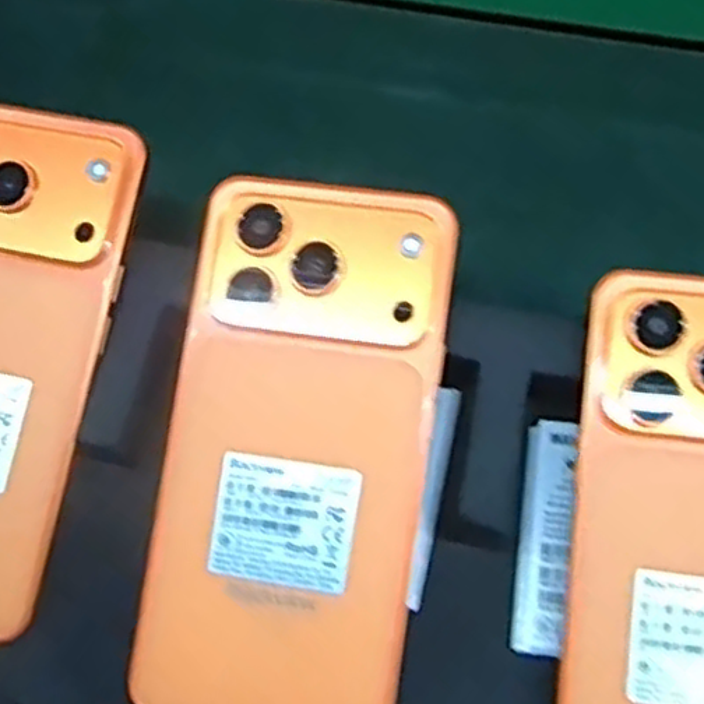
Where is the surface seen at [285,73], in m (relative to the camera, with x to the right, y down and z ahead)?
(-0.026, -0.105, 0.346)

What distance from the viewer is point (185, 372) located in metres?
0.268

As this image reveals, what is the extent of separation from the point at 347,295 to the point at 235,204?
4.5cm

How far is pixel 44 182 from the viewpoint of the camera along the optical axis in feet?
0.930

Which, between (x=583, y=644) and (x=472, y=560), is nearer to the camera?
(x=583, y=644)

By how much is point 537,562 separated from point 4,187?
0.203 m

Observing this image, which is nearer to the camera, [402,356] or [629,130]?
[402,356]

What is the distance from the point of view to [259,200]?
277 millimetres

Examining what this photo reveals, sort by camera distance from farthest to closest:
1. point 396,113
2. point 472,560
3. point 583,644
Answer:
point 396,113
point 472,560
point 583,644

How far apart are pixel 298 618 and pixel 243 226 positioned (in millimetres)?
117

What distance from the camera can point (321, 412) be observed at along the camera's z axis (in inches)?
10.44

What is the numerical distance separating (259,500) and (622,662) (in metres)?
0.110

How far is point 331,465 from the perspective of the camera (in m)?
0.262

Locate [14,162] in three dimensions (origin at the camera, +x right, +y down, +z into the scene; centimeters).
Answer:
(-10.8, -6.0, 28.5)

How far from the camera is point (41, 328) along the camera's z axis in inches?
10.88

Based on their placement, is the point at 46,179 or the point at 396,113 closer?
the point at 46,179

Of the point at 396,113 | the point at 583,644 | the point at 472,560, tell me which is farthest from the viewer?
the point at 396,113

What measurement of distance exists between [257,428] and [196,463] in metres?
0.021

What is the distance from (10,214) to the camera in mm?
282

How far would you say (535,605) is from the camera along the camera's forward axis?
270mm

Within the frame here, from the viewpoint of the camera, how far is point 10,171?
28.5cm

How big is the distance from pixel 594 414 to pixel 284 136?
0.160 metres

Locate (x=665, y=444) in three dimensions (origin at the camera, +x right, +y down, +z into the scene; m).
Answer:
(0.087, 0.026, 0.257)
